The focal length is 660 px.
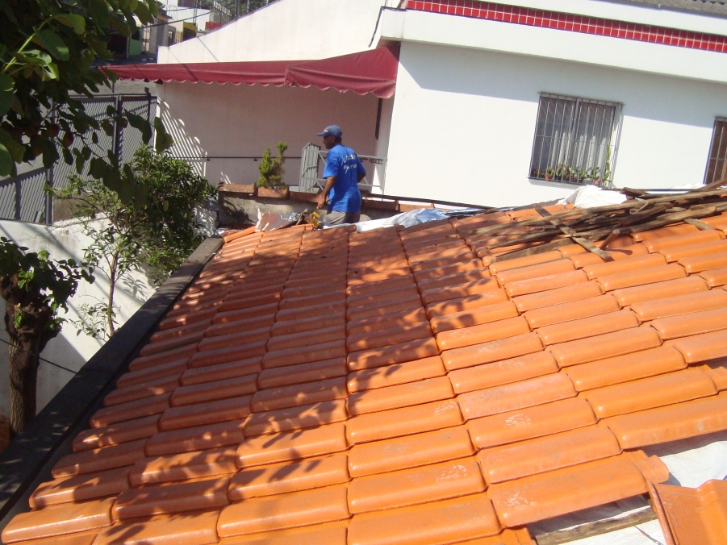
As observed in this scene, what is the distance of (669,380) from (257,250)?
463cm

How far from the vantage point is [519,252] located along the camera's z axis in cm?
441

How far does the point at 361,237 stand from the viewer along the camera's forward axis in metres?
6.39

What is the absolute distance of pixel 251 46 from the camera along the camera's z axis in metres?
15.4

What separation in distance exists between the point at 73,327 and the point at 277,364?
7898 mm

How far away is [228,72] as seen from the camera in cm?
1165

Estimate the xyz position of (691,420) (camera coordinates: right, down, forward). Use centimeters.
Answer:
(122, 55, 248)

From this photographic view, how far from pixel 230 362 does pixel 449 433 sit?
1.68m

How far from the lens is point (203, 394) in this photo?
3.65m

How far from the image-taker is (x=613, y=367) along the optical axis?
113 inches

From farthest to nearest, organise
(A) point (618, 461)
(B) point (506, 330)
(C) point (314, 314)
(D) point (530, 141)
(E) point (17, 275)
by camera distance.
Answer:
(D) point (530, 141), (E) point (17, 275), (C) point (314, 314), (B) point (506, 330), (A) point (618, 461)

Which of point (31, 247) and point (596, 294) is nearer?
point (596, 294)

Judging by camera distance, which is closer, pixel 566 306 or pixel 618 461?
pixel 618 461

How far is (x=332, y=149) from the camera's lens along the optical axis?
8051 mm

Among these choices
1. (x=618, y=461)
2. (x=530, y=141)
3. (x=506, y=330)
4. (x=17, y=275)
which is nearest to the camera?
(x=618, y=461)

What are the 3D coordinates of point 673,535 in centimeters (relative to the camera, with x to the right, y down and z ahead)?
(95, 81, 204)

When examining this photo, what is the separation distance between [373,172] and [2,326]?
257 inches

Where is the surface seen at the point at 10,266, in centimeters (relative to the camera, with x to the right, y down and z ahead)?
(-218, -4, 408)

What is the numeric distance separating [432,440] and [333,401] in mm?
648

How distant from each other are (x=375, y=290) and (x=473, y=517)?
2406mm

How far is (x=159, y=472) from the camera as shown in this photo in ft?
9.97

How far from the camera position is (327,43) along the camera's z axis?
49.8ft

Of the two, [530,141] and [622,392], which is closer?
[622,392]
